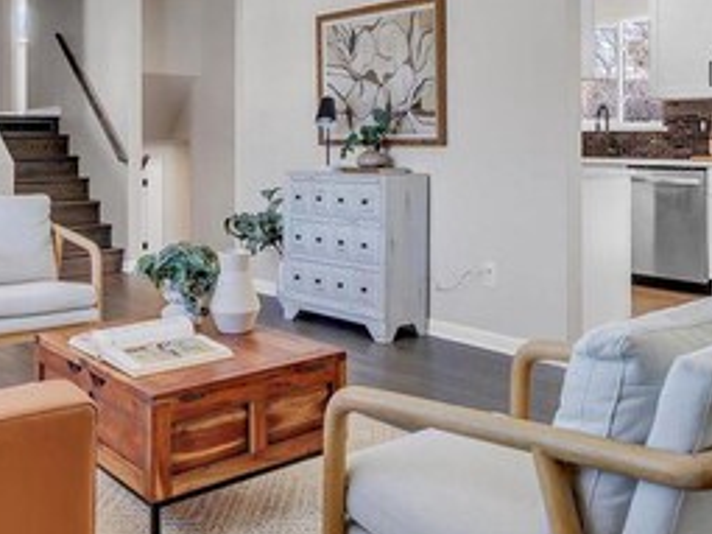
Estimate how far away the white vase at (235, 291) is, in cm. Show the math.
Endpoints: (240, 248), (224, 334)
Real size ≈ 27.7 cm
Size in the image = sqrt((240 - 224)^2 + (334 - 248)^2) = 87 px
Focal length ≈ 850 px
Depth = focal length * real size / size in the image = 850 * 27.7 / 87 = 270.6 cm
